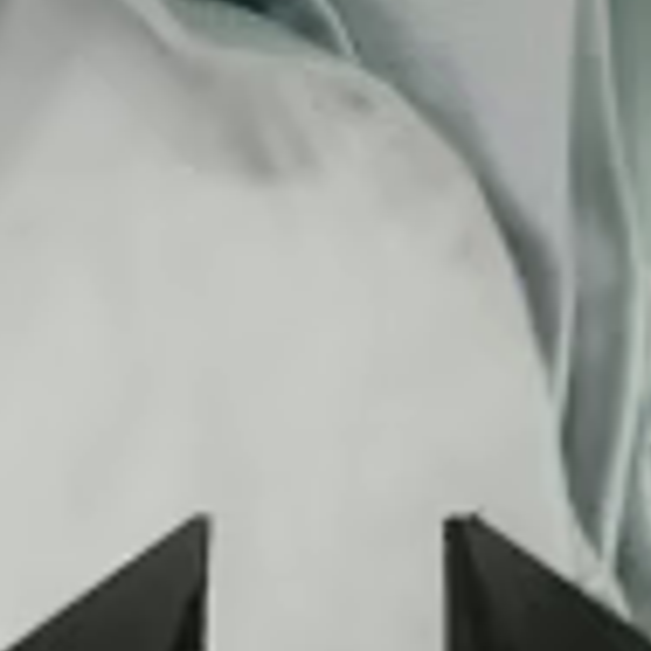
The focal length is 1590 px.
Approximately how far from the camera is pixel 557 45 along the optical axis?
0.615ft

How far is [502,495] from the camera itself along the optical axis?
0.208 meters

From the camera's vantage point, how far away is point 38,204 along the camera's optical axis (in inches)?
8.75

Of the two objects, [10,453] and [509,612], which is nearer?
[509,612]

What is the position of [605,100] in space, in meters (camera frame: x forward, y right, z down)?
(0.188, 0.033, -0.027)

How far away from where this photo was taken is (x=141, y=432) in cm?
22.7

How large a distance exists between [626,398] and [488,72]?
4.7 cm

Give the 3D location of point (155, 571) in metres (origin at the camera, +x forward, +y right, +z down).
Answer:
(0.175, -0.019, 0.027)

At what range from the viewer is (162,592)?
16.9 centimetres

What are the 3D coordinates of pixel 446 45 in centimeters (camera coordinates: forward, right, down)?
(19.1, 1.5, -3.4)

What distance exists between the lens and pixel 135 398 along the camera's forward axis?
0.739 feet

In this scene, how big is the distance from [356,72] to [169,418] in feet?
0.194

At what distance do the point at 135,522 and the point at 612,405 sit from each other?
74mm

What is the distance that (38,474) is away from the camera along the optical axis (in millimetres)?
237

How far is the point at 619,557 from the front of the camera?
220 mm

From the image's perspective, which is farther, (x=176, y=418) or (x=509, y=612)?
(x=176, y=418)

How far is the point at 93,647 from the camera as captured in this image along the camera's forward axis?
0.501 feet

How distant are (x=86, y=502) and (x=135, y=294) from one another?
0.035m

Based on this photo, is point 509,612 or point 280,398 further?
point 280,398

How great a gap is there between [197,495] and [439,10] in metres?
0.080

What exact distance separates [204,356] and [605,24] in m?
0.071
